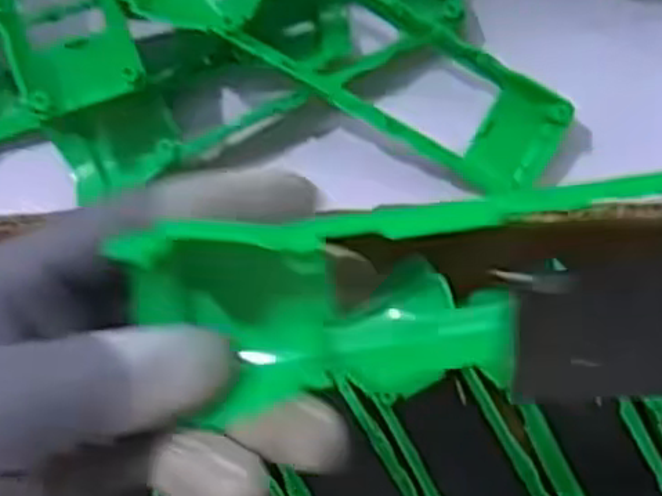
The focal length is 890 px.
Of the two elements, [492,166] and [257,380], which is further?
[492,166]

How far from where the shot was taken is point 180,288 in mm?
222

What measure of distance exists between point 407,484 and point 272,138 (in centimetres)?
14.4

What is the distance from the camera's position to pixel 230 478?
190mm

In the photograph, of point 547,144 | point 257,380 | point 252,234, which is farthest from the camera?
point 547,144

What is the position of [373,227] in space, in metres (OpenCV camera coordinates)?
(0.009, -0.005, 0.196)

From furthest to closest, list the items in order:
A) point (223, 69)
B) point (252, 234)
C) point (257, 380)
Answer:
point (223, 69) > point (257, 380) > point (252, 234)

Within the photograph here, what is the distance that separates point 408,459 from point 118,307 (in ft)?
0.541

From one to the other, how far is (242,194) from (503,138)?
0.458 feet

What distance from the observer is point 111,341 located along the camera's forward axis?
19.8cm

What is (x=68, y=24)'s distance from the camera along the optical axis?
1.104 ft

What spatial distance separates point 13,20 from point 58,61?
0.069ft

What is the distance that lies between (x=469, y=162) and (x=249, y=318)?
13.7 centimetres

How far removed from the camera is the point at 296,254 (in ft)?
0.643

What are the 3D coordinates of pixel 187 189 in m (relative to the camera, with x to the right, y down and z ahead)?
(-0.035, -0.014, 0.217)

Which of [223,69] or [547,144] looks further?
[223,69]

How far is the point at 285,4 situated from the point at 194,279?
0.510 feet

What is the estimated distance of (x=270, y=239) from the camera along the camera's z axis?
0.195 meters

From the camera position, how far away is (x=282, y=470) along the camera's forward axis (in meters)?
0.347

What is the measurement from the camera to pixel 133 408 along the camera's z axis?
19.6cm

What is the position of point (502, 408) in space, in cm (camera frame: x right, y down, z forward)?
(6.7, 6.2, 35.0)

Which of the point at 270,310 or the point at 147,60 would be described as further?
the point at 147,60

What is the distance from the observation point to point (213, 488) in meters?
0.190
